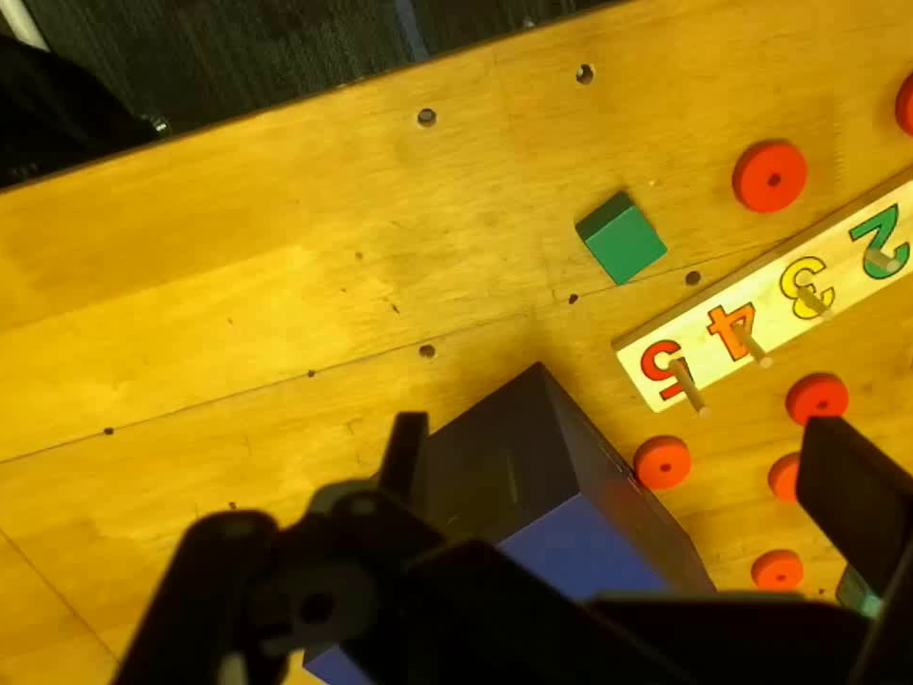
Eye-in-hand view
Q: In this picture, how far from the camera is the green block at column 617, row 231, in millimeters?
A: Its depth is about 356 millimeters.
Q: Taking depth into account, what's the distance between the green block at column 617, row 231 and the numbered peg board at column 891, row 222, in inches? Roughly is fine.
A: Around 6 inches, point to point.
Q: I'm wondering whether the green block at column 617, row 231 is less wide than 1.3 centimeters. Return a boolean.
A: False
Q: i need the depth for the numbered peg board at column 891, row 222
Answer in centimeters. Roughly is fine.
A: Maybe 38 centimeters.
